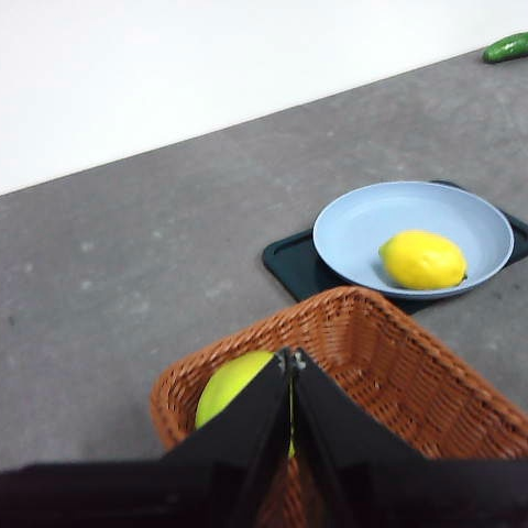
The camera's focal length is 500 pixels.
**Question:** check: width of the lemon at (420,259) < 18 cm?
**Answer:** yes

**Question:** What's the distance from my viewpoint to the plate at (350,231)? Report lengths in cm. Answer in a sentence.
**Answer:** It's about 56.9 cm away.

**Question:** What depth would a depth sensor at the camera report for the lemon at (420,259)? Report lengths in cm. Answer in a sentence.
**Answer:** It's roughly 45.0 cm from the lens.

**Question:** Can you estimate how far the plate at (350,231) is from the brown wicker basket at (398,373)? Report lengths in cm. Tell me briefly.
**Answer:** Roughly 22.2 cm in a straight line.

